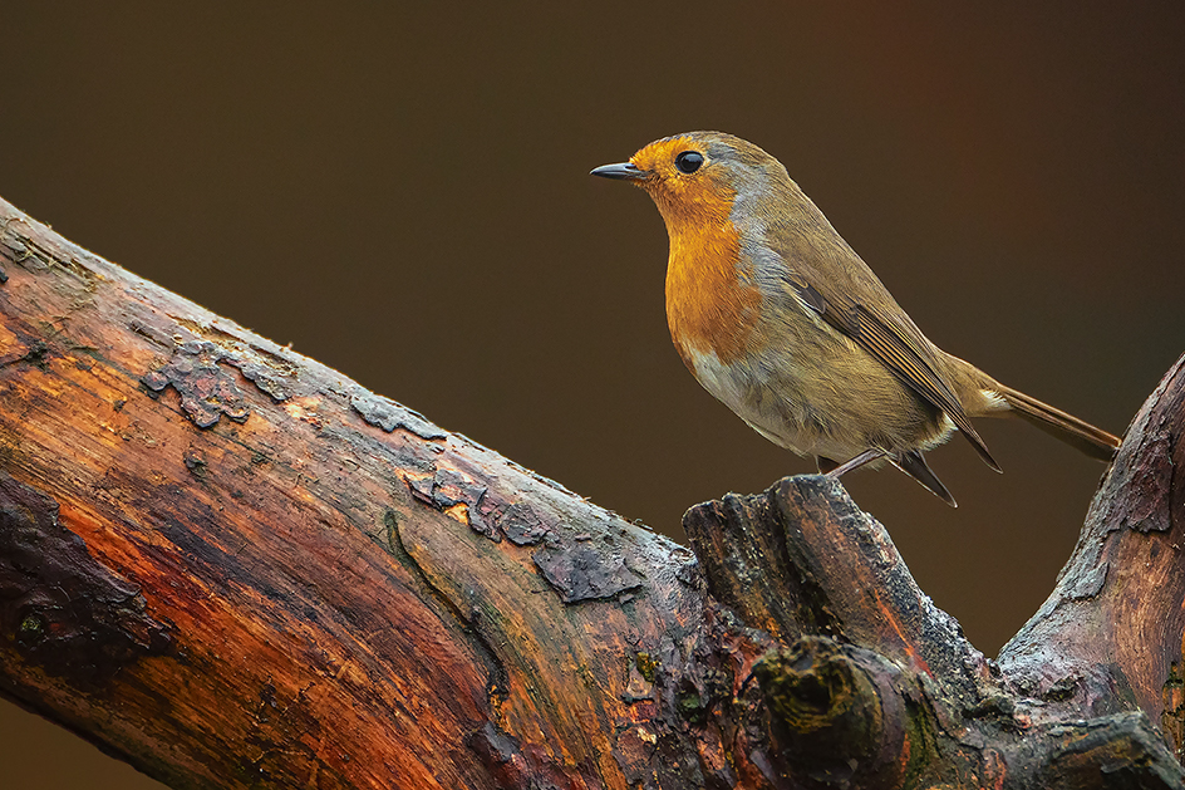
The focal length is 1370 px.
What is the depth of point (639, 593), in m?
0.224
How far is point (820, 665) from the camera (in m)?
0.184
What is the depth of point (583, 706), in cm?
21.5
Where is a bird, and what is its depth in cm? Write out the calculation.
Pixel: (811, 320)
Endpoints: (613, 163), (994, 467)
Span in the image = √((994 - 613)² + (467 - 163)²) = 487 px
Physical span ≈ 10.8 cm
Depth = focal length · physical span / span in the image = 1370 · 10.8 / 487 = 30.4 cm
